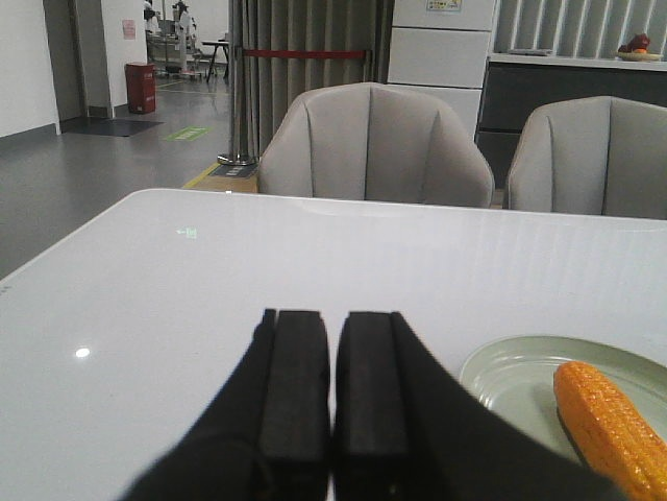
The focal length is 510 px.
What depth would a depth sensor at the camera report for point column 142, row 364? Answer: About 43.0 cm
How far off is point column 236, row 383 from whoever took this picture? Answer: About 8.5 cm
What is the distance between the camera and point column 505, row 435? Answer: About 7.0 cm
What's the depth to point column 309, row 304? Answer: About 53.7 cm
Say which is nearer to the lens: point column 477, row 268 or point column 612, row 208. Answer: Point column 477, row 268
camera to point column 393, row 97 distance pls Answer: About 113.9 cm
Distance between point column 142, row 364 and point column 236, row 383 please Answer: About 38.4 cm
